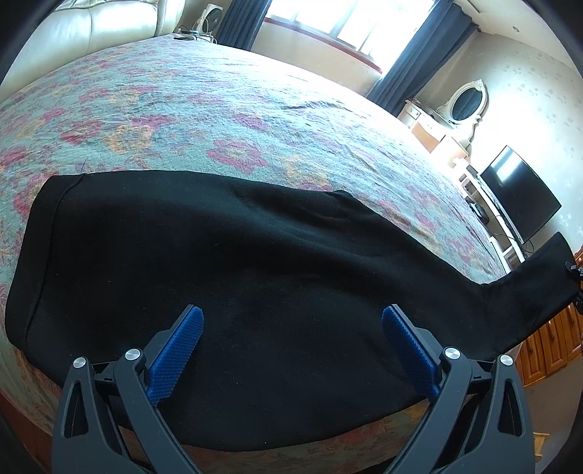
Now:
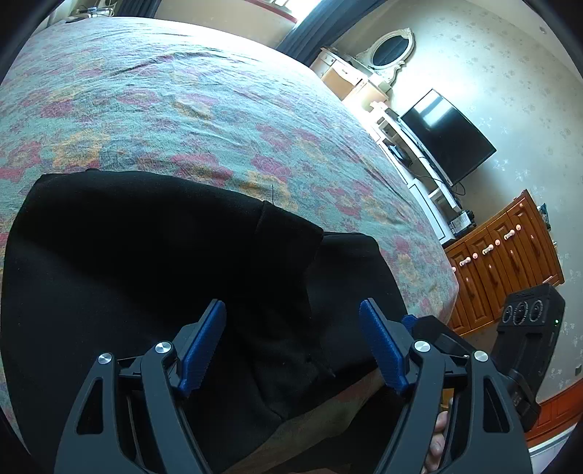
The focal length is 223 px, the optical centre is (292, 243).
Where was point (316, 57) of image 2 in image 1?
[401, 108]
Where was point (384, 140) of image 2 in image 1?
[466, 198]
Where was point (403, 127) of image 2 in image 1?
[481, 184]
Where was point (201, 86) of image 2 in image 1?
[355, 140]
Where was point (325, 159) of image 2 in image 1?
[445, 217]
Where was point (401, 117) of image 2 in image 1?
[480, 175]
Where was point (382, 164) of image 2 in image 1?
[474, 223]
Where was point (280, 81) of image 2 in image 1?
[396, 140]
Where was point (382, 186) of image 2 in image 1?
[477, 242]
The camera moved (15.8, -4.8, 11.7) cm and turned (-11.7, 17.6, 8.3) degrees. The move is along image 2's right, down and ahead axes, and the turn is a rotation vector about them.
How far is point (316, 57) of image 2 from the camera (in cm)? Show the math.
In image 1: (401, 108)
Lens distortion: too large to triangulate
Depth by eye ≈ 227.1 cm
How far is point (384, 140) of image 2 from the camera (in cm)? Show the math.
In image 1: (466, 198)
Lens distortion: too large to triangulate
Depth by eye ≈ 171.5 cm
